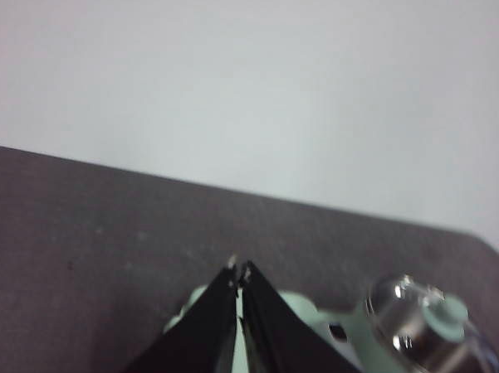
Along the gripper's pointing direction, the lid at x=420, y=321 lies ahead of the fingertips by 0.256 meters.
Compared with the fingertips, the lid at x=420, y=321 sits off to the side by 0.212 meters to the right.
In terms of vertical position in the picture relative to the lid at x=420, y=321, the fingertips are further up.
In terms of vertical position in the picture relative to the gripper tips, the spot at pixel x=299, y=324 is further down.
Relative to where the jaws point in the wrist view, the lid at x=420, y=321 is 0.236 meters down.
